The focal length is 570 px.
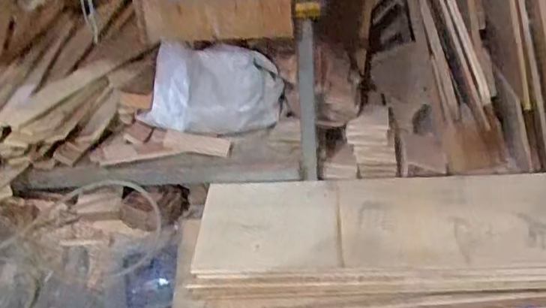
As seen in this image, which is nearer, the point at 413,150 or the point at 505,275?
the point at 505,275

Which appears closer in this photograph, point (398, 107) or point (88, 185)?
point (88, 185)

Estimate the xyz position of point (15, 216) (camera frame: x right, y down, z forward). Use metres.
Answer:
(-0.528, 0.128, 1.167)

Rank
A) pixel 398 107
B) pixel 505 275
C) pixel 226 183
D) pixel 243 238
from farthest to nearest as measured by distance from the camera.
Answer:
pixel 398 107, pixel 226 183, pixel 243 238, pixel 505 275

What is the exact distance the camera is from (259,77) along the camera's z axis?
1090 millimetres

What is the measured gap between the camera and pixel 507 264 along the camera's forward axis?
84.8cm

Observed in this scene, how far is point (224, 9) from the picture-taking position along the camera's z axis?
0.879 meters

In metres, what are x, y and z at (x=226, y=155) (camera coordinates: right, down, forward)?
(-0.086, 0.002, 1.066)

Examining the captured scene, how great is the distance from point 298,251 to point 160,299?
25.3 centimetres

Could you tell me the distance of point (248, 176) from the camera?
1059 mm

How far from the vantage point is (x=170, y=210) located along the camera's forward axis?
44.17 inches

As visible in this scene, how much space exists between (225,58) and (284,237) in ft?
1.116

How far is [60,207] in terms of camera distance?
3.791 feet

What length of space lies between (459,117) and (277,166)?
1.389 ft

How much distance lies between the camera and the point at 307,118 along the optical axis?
1.102 m

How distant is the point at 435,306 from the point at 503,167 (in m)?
0.464

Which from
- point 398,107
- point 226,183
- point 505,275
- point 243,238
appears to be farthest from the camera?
point 398,107

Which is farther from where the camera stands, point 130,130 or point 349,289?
point 130,130

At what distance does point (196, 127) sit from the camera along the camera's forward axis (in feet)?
3.765

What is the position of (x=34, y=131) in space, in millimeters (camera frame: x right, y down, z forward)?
(-417, -40, 998)

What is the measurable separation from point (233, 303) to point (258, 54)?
0.466 meters

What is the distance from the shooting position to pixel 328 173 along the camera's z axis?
1.092 m

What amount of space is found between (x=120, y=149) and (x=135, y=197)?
0.320ft
